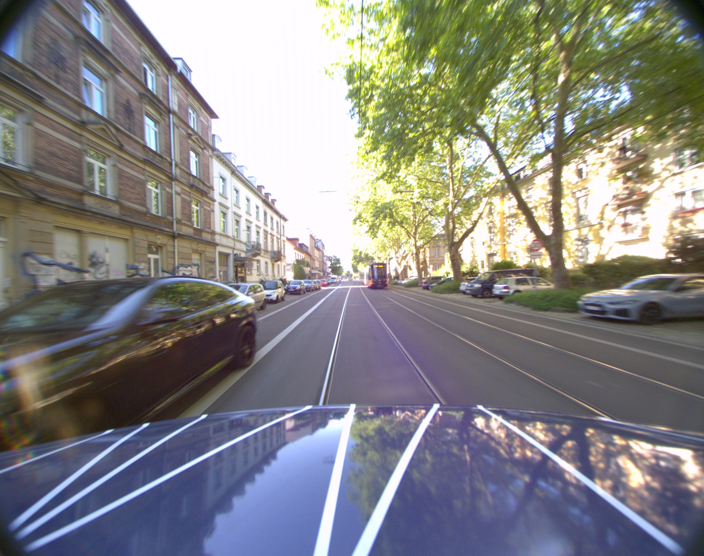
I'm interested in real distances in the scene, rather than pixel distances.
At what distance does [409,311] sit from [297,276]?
42.4 m

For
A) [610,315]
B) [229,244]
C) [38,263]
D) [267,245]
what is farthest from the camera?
[267,245]

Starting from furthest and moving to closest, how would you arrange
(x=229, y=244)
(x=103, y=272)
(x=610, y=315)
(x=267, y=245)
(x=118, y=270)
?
1. (x=267, y=245)
2. (x=229, y=244)
3. (x=118, y=270)
4. (x=103, y=272)
5. (x=610, y=315)

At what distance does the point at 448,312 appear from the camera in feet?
36.9

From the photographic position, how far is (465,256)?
44484 mm

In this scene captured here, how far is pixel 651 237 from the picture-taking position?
17131 millimetres

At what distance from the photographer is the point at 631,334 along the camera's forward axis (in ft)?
23.7

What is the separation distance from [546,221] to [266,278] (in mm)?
33471

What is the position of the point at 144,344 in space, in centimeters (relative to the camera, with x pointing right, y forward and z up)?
(-206, 245, -63)

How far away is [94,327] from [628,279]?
79.4ft

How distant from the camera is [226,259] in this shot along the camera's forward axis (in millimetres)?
22789

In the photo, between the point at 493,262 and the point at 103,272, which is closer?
the point at 103,272

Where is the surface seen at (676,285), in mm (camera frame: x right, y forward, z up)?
(10065, 7703, -150)

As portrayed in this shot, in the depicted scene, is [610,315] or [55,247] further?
[55,247]

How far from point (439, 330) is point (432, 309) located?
4.90 m

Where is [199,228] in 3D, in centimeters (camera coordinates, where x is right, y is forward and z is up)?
(-1150, 1844, 389)

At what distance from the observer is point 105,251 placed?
456 inches

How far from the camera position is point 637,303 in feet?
24.7

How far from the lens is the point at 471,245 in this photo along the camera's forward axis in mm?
42680

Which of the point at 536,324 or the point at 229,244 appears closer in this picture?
the point at 536,324

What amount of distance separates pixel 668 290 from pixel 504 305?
19.3 feet

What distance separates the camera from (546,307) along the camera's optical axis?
418 inches

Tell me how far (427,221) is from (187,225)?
4122 cm
